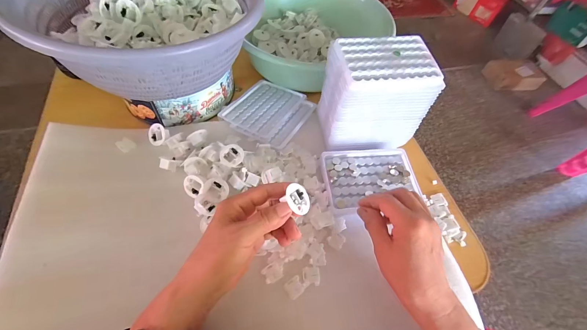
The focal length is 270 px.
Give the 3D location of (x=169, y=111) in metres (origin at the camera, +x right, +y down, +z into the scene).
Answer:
(-0.190, -0.082, 0.414)

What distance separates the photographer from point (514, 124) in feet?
5.25

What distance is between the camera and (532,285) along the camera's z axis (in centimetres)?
106.5

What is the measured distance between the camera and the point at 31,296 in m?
0.29

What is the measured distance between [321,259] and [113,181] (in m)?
0.31

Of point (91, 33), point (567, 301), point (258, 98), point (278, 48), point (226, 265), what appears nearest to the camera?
point (226, 265)

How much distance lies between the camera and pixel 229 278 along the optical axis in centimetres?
25.6

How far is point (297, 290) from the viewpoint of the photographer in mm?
310

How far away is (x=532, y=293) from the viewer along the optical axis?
41.31 inches

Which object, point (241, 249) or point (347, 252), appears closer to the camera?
point (241, 249)

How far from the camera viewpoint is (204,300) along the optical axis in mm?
247

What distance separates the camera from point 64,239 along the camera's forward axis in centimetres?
32.5

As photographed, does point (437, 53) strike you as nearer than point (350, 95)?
No

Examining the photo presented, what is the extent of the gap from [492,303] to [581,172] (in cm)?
81.7

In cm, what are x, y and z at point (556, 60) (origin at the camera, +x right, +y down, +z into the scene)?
(173.5, -68.9, 178.5)

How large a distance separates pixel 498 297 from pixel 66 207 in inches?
54.02

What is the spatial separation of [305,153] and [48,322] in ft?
1.21

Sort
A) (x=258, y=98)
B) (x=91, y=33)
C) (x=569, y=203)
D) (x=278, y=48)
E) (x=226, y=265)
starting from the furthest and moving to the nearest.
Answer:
(x=569, y=203) > (x=278, y=48) > (x=258, y=98) > (x=91, y=33) > (x=226, y=265)

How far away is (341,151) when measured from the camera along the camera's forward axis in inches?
16.00

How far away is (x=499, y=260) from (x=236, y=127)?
1.25 metres

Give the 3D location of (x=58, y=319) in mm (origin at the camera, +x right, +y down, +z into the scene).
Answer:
(-269, 176, 309)

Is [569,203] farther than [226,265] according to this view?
Yes

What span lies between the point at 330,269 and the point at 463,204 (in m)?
1.20
